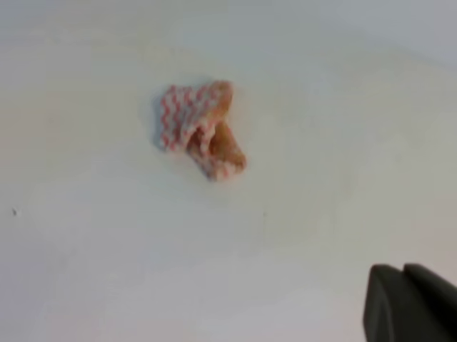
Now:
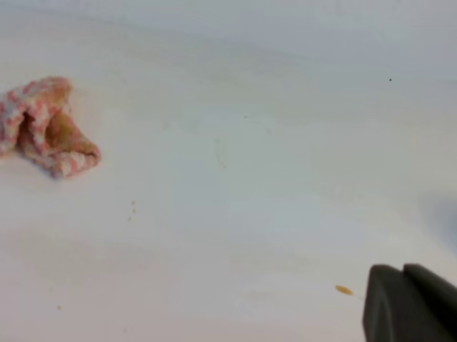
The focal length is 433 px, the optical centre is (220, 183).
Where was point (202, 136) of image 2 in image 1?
[335, 163]
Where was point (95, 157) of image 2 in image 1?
[242, 166]
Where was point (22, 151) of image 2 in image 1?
[189, 151]
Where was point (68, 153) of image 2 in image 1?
[223, 162]
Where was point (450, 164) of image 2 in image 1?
out of view
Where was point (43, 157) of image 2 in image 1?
[204, 160]
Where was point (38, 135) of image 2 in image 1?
[204, 144]
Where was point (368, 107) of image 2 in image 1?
out of view
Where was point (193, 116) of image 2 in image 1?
[332, 139]
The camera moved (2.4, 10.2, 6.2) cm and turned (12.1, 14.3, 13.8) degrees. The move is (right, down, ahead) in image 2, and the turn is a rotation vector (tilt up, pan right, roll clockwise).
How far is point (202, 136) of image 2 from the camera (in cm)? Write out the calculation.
Match in image 1: (335, 163)
Lens distortion: small
Without the rotation = (335, 163) rotated by (-12.1, -14.3, -13.8) degrees = (228, 240)
Disparity in y = 240 − 136 = 104 px
Pixels from centre = 240 − 183 = 57 px
Depth = (focal length × move down − pixels from centre × move ahead) / disparity = (433 × 10.2 − 57 × 6.2) / 104 = (4416.6 − 353.4) / 104 = 4063.2 / 104 = 39.1 cm
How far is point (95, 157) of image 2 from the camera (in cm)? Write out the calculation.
Match in image 1: (242, 166)
Lens distortion: small
Without the rotation = (242, 166) rotated by (-12.1, -14.3, -13.8) degrees = (139, 267)
Disparity in y = 267 − 157 = 110 px
Pixels from centre = 267 − 183 = 84 px
Depth = (focal length × move down − pixels from centre × move ahead) / disparity = (433 × 10.2 − 84 × 6.2) / 110 = (4416.6 − 520.8) / 110 = 3895.8 / 110 = 35.4 cm
